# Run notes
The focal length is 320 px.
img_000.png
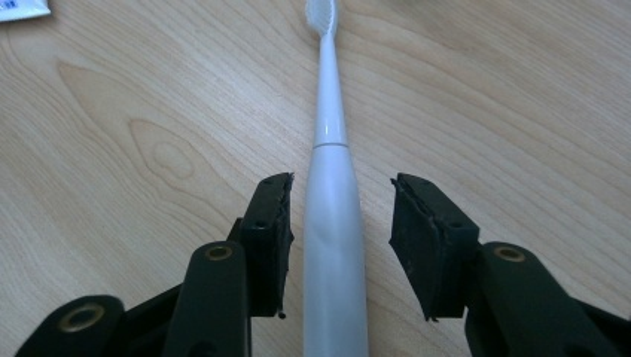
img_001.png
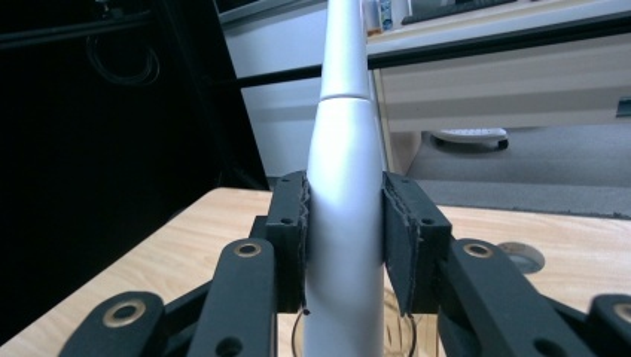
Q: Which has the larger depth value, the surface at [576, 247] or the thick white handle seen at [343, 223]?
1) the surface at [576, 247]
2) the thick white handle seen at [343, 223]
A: 1) the surface at [576, 247]
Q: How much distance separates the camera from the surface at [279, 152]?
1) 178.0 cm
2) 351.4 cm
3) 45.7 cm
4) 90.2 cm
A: 1) 178.0 cm
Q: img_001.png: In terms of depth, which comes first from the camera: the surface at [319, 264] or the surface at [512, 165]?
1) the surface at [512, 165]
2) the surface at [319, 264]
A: 2) the surface at [319, 264]
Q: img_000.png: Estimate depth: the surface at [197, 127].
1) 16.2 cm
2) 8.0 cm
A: 1) 16.2 cm
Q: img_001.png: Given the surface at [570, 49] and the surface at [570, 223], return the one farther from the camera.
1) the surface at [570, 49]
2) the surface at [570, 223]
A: 1) the surface at [570, 49]
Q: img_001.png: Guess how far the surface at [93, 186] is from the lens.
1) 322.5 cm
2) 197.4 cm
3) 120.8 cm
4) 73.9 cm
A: 3) 120.8 cm
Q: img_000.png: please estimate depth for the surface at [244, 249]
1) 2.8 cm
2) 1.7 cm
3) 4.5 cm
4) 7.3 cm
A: 4) 7.3 cm
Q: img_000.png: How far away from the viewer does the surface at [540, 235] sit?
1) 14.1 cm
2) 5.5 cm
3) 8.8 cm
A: 1) 14.1 cm
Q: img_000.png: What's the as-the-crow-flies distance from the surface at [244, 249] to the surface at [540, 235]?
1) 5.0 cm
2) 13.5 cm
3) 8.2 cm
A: 2) 13.5 cm
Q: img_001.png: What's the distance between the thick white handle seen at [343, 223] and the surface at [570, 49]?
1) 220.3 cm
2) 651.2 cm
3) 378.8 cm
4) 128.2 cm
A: 4) 128.2 cm
